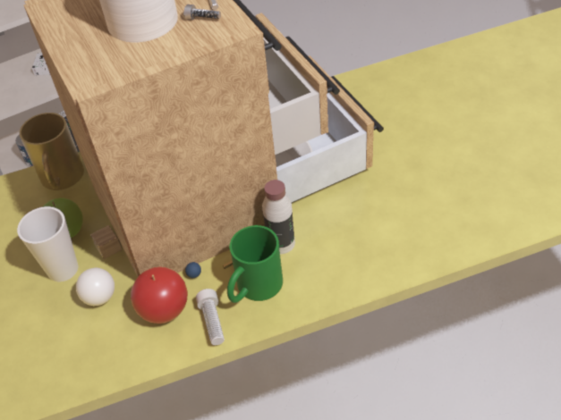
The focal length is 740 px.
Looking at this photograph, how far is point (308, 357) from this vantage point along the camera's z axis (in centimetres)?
198.2

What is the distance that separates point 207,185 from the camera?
1.045m

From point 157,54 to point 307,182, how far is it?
1.243 ft

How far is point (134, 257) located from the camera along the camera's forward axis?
1.073 meters

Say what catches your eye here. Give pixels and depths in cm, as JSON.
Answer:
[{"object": "cup", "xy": [51, 249], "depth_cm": 108.0}, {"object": "bolt", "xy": [210, 315], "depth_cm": 106.1}]

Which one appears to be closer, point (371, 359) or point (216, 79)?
point (216, 79)

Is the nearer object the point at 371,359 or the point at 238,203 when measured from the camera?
the point at 238,203

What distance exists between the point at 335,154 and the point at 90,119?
1.431 feet

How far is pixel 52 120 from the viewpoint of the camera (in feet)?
4.129

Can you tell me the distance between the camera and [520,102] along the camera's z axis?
134.1 centimetres

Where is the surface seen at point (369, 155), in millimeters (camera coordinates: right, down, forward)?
(147, -89, 1218)

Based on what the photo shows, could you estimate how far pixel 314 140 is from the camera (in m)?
1.289

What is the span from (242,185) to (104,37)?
291 mm

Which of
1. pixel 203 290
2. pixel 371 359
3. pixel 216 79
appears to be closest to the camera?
pixel 216 79

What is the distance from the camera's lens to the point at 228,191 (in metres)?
1.076

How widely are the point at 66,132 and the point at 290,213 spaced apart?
0.415m

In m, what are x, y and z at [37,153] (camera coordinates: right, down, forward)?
(-0.403, -0.094, 1.214)

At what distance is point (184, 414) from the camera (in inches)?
74.79
